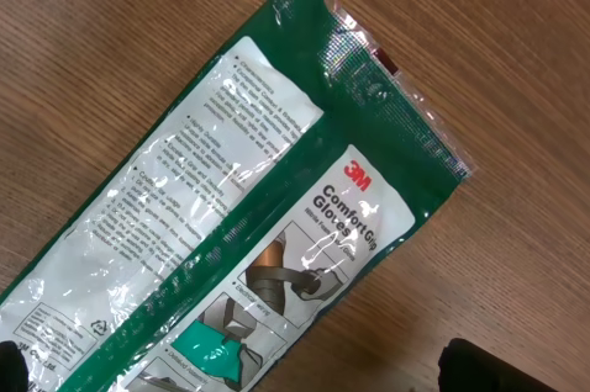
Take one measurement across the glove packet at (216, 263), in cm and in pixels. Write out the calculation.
Real size ≈ 12.9 cm
Endpoints: (117, 167), (297, 341)
Size in pixels = sqrt((297 - 117)^2 + (341 - 167)^2) = 250 px
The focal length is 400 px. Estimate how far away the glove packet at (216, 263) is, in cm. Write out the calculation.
Depth = focal length * real size / size in pixels = 400 * 12.9 / 250 = 20.6 cm
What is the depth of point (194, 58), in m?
0.190
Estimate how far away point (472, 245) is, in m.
0.235
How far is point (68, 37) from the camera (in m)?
0.180
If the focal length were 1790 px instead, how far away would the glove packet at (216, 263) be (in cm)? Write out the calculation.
Depth = focal length * real size / size in pixels = 1790 * 12.9 / 250 = 92.4 cm
